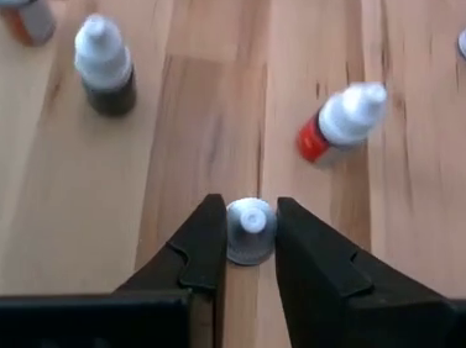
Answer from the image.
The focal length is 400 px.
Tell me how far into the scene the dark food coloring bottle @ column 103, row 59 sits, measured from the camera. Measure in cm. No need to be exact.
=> The depth is 12 cm.
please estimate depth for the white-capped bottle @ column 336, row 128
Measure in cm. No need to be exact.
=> I'd say 13 cm.
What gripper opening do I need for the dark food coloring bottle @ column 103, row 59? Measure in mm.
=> Around 16 mm, I'd say.
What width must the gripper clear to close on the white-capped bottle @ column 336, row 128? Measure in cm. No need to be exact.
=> Just about 2 cm.
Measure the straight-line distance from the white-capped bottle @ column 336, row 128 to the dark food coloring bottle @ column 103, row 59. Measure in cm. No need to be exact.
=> 8 cm or so.
